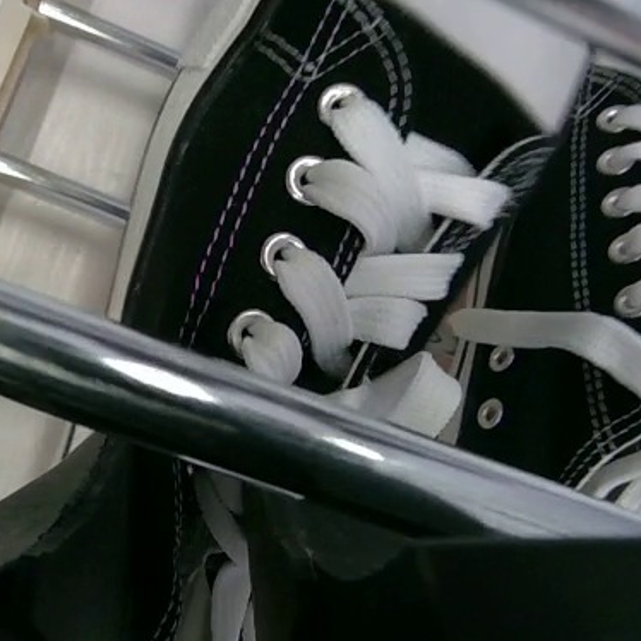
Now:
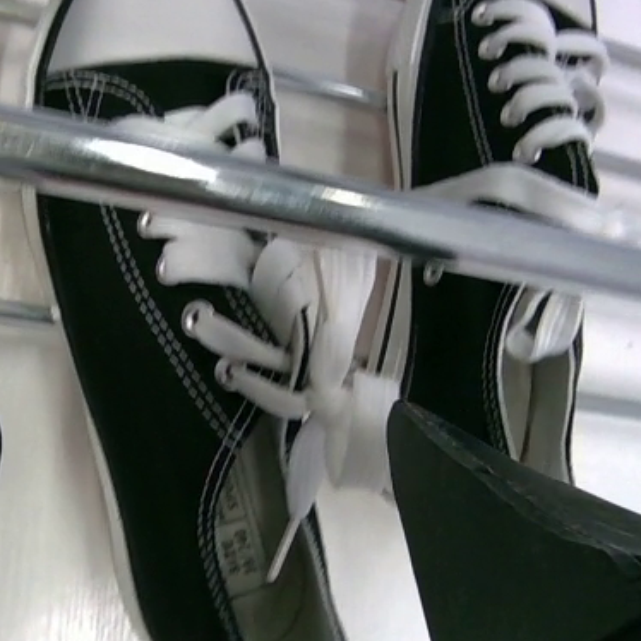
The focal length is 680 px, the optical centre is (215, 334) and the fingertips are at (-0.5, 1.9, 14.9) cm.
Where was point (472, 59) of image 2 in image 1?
[588, 170]
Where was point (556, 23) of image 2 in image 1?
out of view
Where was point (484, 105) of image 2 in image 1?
[591, 229]
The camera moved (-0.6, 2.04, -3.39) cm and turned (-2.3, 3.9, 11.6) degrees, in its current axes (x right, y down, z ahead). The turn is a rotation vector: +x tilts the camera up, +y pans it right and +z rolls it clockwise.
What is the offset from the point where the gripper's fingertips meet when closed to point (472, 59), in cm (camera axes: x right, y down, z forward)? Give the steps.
Match in image 1: (588, 170)
Lens distortion: small
Without the rotation = (588, 170) rotated by (2.3, -3.9, -11.6) degrees = (492, 81)
Parallax in y = 81 - 59 = 22 px
Pixels from centre = 81 - 334 = -253 px
Depth = (focal length * move down - pixels from centre * move ahead) / parallax = (680 * 2.04 - (-253) * (-3.39)) / 22 = (1387.2 - 857.67) / 22 = 529.53 / 22 = 24.1 cm
Right of the camera = (x - centre x) * depth / focal length = (472 - 215) * 24.1 / 680 = 9.1 cm
Down from the camera = (y - centre y) * depth / focal length = (59 - 334) * 24.1 / 680 = -9.7 cm
From the fingertips = (right, down, depth) - fingertips = (9.1, -9.7, 24.1) - (-0.5, 1.9, 14.9) = (9.6, -11.6, 9.2) cm
Between the fingers? no
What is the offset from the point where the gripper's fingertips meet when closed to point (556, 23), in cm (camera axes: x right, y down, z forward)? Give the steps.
Match in image 1: out of view, so can't triangulate
Depth: about 24.5 cm
Right of the camera: about 12.4 cm
Down from the camera: about -11.4 cm
From the fingertips = (right, down, depth) - fingertips = (12.4, -11.4, 24.5) - (-0.5, 1.9, 14.9) = (12.9, -13.3, 9.6) cm
Between the fingers? no
